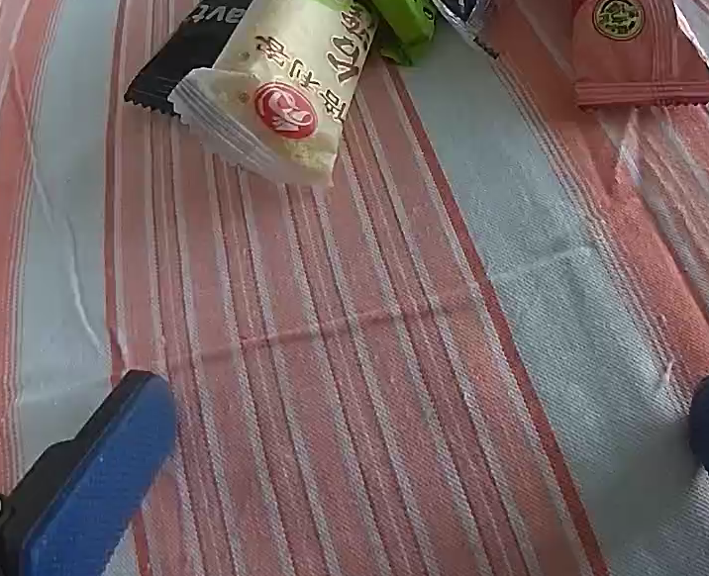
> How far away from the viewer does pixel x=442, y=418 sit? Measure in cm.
11.4
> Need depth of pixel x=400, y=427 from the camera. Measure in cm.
11.5
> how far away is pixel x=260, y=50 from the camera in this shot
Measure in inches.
4.8
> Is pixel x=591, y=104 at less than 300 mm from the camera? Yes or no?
Yes.
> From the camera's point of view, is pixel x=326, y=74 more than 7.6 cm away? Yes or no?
Yes.
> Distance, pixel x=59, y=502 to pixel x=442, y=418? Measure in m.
0.070
